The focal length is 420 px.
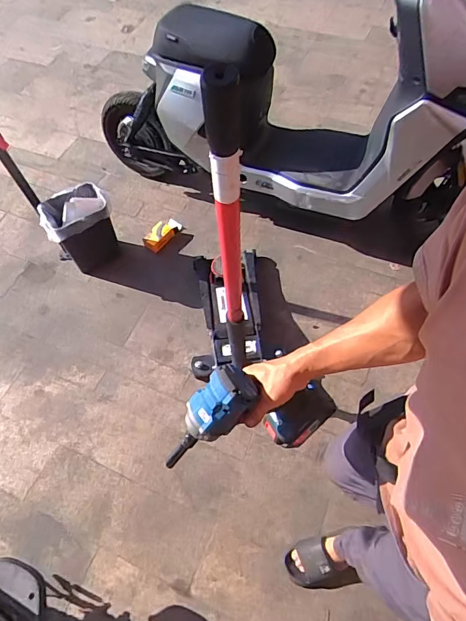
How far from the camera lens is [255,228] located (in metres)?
1.770

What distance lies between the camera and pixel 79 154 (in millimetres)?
1967

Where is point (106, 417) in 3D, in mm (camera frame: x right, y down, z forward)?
(-423, 358, 1404)

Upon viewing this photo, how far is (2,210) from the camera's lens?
1.850 metres

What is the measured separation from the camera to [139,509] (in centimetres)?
126.9

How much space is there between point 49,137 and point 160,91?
32.37 inches

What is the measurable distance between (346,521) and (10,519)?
3.297 ft

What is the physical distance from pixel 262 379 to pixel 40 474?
1.085m

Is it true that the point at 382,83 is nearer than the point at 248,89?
No

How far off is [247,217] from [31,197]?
837 millimetres

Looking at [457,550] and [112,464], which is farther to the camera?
[112,464]

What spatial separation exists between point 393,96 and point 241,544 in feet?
4.585

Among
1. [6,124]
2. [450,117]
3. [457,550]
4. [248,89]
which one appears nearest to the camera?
[457,550]

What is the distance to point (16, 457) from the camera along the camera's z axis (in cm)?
135.8

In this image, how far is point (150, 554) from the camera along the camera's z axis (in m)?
1.204

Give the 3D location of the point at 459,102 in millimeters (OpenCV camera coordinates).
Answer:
(630, -579, 1167)

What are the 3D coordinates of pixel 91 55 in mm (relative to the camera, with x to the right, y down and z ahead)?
(-788, -1418, 2325)

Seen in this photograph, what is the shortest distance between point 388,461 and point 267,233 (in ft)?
4.188

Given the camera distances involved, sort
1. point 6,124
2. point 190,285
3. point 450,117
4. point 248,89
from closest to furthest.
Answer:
point 450,117, point 248,89, point 190,285, point 6,124

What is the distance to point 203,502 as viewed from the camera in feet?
4.139

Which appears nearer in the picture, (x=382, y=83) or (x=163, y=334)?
(x=163, y=334)

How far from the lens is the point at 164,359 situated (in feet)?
4.984

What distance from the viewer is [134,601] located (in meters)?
1.153
